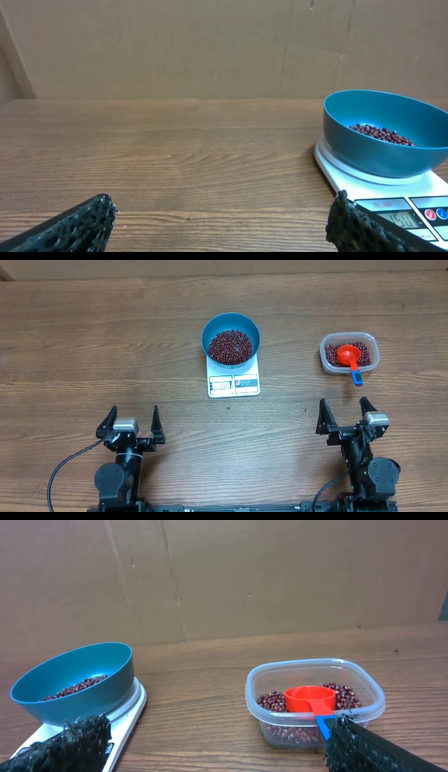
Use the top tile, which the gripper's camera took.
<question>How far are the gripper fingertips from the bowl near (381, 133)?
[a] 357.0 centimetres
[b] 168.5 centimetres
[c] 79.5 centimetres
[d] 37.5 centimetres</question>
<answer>d</answer>
